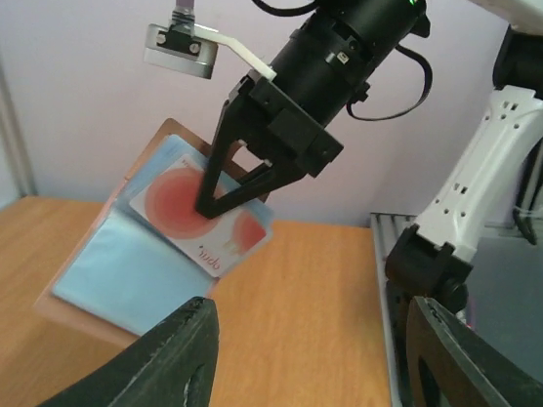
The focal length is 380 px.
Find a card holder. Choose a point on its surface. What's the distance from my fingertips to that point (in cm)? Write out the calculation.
Where the fingertips would meet: pixel (311, 318), depth ≈ 9.5 cm
Card holder: pixel (118, 317), depth ≈ 25.0 cm
Forward = object depth − fingertip depth = 25.0 − 9.5 = 15.5 cm
Right of the fingertips ≈ -12.6 cm
Down from the fingertips ≈ 5.5 cm
Straight-line distance = √(forward² + right² + down²) = √(15.5² + (-12.6)² + 5.5²) = 20.7 cm
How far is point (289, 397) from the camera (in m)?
0.410
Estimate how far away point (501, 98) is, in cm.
41.5
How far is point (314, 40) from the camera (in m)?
0.229
